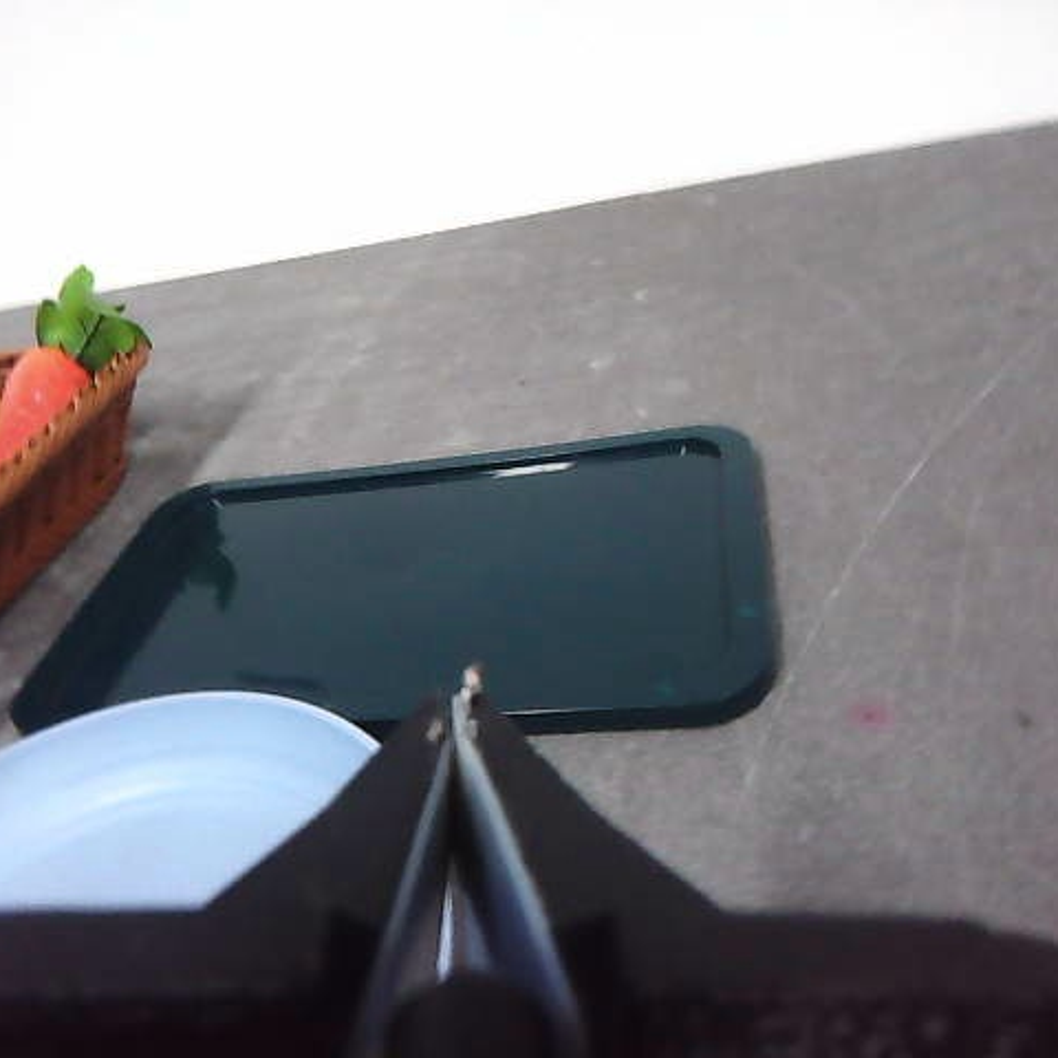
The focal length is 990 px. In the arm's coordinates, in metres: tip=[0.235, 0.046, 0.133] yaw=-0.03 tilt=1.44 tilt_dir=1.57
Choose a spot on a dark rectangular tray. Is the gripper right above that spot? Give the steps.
Dark rectangular tray: pixel (459, 574)
Going straight down, the gripper lands: below the picture
Offset right in the picture: about -0.021 m
Offset up in the picture: about 0.221 m
Picture right, in the arm's axes = (cos(yaw), sin(yaw)) = (cos(-0.03), sin(-0.03)) = (1.000, -0.030)
Picture up, in the arm's axes = (-sin(yaw), cos(yaw)) = (0.030, 1.000)
Move = offset right * picture right + offset up * picture up = -0.021 * (1.000, -0.030) + 0.221 * (0.030, 1.000) = (-0.014, 0.222) m
Target = tip + move = (0.235, 0.046) + (-0.014, 0.222) = (0.221, 0.268) m
Distance to move = sqrt((-0.014)^2 + 0.222^2) = 0.222 m
Lined up (within 0.02 m)? 0.222 >= 0.02, so no
